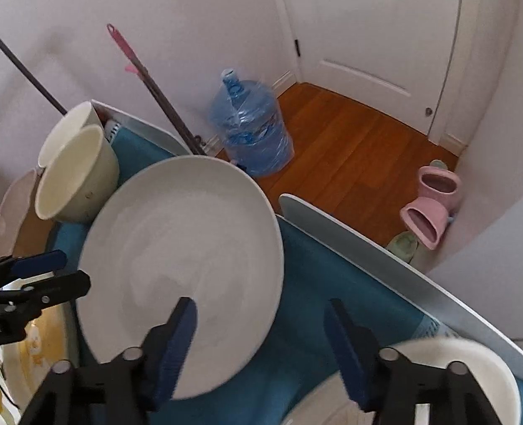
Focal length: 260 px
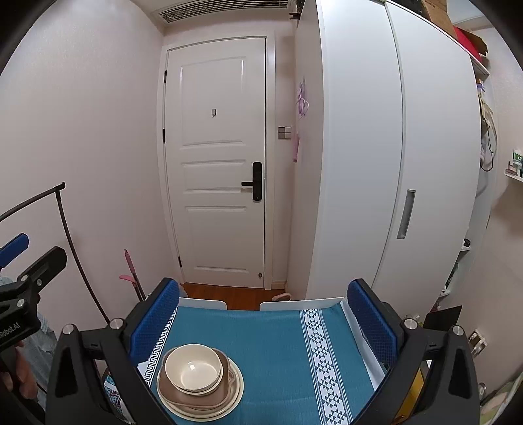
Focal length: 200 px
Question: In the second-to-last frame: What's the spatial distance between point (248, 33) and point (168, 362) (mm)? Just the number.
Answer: 1003

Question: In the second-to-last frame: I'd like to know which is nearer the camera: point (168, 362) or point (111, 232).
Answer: point (168, 362)

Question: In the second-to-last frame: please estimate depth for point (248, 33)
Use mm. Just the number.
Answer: 777

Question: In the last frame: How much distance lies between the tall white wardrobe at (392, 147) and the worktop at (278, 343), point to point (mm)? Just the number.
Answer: 624

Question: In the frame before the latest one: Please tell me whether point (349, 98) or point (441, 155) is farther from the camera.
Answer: point (349, 98)

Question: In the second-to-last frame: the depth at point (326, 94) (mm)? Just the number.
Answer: 1049

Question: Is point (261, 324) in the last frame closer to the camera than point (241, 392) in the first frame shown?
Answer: no

